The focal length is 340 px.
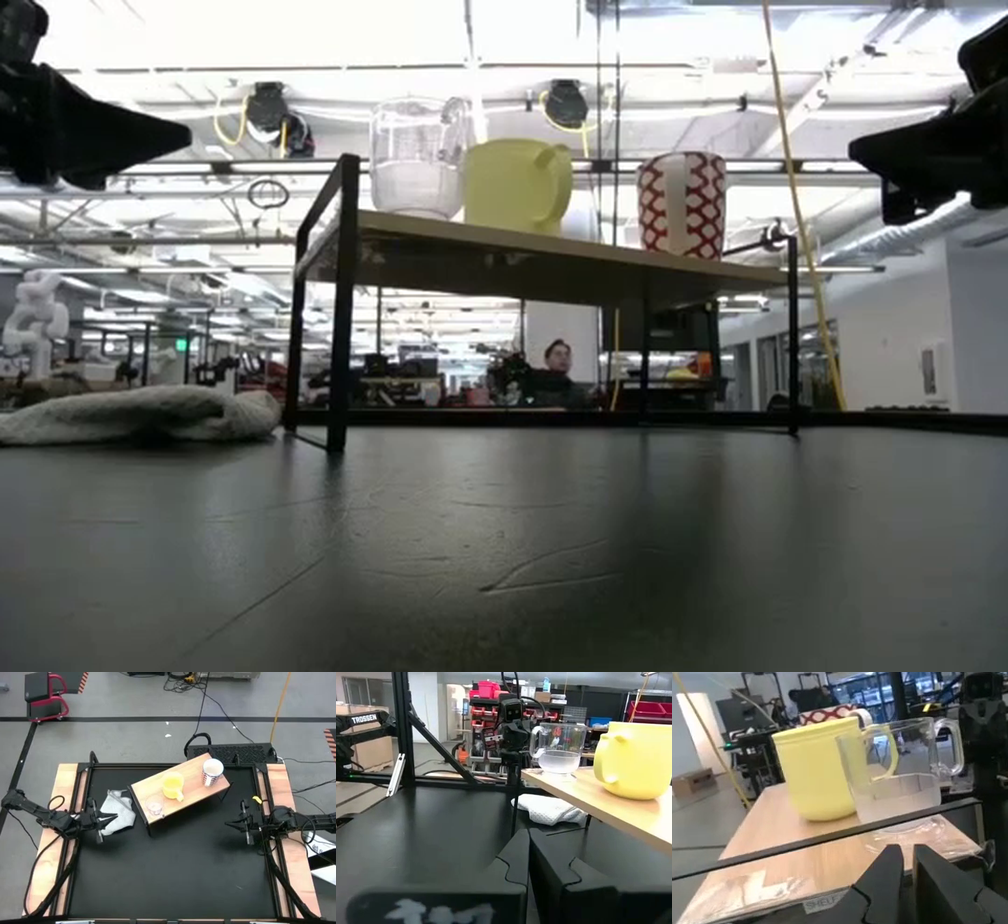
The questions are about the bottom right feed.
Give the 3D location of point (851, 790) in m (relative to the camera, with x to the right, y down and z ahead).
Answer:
(0.009, -0.005, 0.244)

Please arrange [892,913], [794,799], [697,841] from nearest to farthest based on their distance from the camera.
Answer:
[892,913], [794,799], [697,841]

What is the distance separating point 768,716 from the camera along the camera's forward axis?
430.9 centimetres

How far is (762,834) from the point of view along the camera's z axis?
339 mm

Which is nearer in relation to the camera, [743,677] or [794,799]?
[794,799]

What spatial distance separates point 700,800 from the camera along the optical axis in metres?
5.54

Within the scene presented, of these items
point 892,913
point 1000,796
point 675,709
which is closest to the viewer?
point 892,913

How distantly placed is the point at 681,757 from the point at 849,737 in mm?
6603

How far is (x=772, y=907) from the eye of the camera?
0.20 meters

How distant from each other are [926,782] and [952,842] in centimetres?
4.4

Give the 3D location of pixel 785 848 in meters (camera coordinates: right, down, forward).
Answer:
(-0.031, 0.029, 0.200)

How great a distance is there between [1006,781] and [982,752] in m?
0.09

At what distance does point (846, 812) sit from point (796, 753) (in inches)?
2.81

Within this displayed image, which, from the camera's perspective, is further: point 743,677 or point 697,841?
point 743,677

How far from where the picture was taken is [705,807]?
5.05 m

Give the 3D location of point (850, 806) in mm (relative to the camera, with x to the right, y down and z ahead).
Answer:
(11, 8, 325)

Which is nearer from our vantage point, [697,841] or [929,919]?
[929,919]

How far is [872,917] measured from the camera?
61 millimetres

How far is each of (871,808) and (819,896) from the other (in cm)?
6.8

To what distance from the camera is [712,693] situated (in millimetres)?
5473

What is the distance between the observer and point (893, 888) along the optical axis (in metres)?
0.07

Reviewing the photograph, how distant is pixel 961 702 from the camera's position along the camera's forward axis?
567 millimetres

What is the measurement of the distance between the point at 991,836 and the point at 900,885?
1.646 feet
